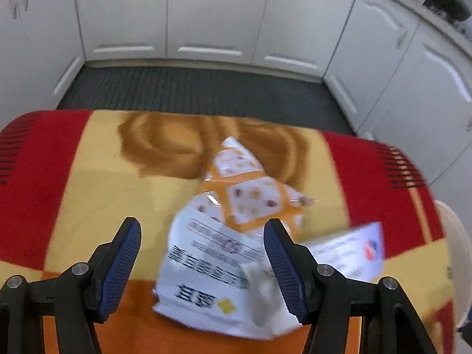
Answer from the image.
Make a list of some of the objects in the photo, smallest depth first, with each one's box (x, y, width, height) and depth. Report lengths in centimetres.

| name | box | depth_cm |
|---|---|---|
| white plastic packet | [154, 206, 145, 133] | 13.2 |
| white plastic packet | [301, 222, 84, 60] | 13.7 |
| orange and white wrapper | [154, 137, 157, 202] | 13.7 |

